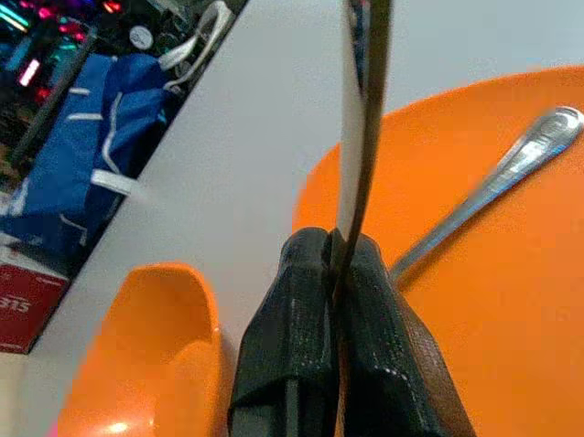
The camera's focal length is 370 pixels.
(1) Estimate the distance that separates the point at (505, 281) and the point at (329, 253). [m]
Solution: 0.118
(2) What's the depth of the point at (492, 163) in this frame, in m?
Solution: 0.187
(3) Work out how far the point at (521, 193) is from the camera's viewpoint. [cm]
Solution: 17.3
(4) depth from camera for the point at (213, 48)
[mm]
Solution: 627
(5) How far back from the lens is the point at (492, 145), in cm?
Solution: 19.1
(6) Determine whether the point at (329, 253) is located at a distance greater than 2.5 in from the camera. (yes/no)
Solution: yes
